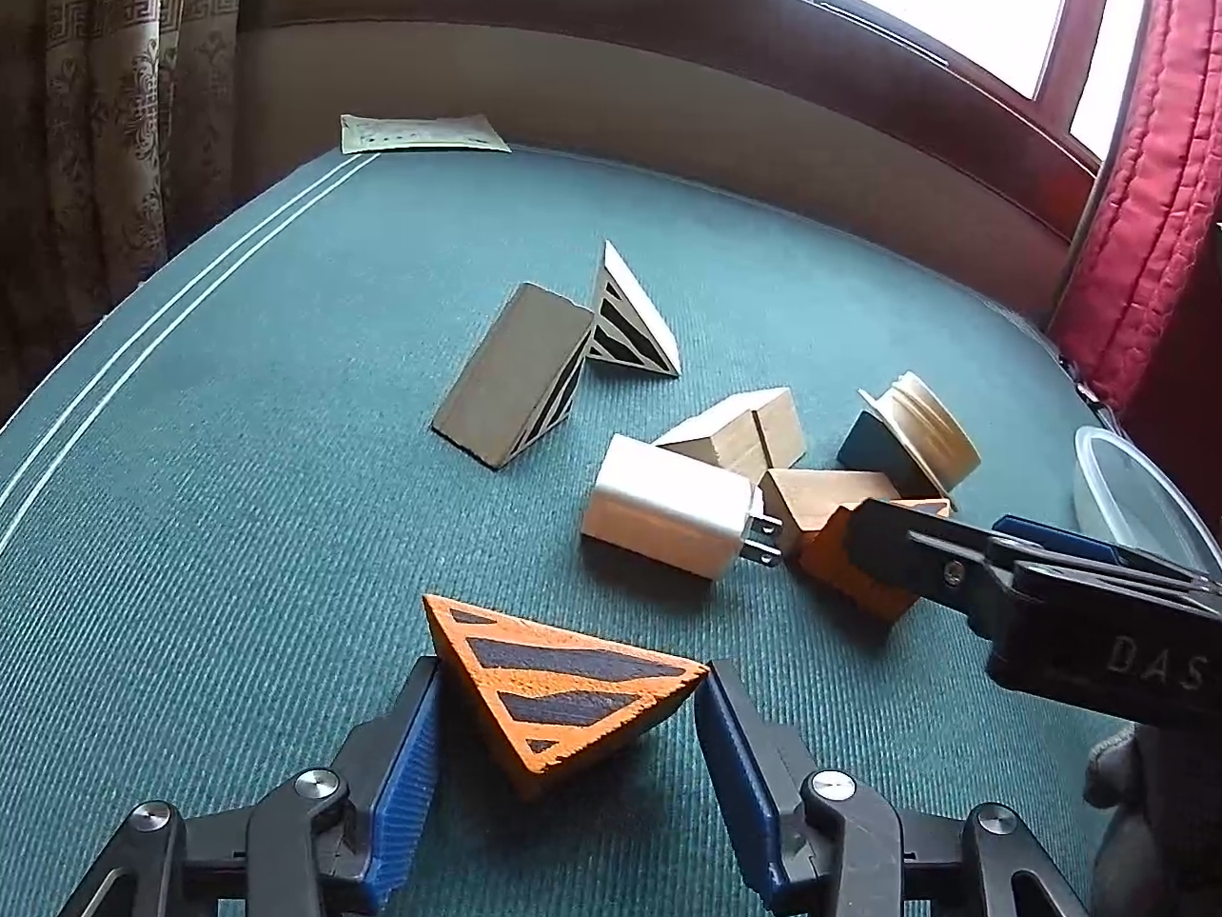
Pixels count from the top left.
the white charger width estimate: 30 millimeters
